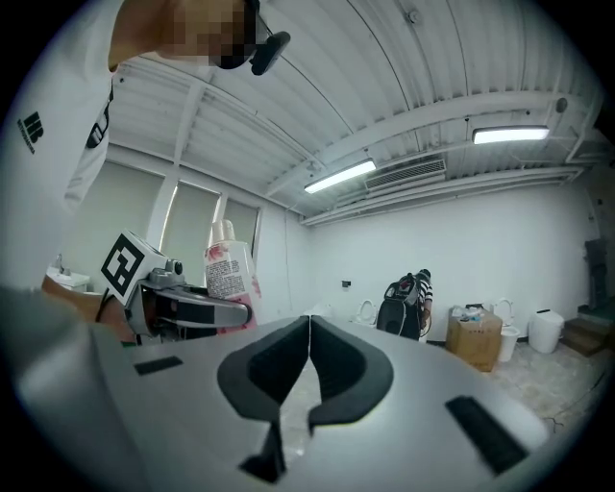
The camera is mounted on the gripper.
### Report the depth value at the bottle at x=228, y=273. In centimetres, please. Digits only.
16.2

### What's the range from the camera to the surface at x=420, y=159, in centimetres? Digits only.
176.7

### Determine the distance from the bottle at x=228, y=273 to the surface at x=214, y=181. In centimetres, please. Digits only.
316.8

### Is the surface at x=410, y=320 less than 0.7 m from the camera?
no

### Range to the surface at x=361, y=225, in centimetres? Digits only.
317.7

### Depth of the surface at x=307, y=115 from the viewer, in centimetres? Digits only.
138.0

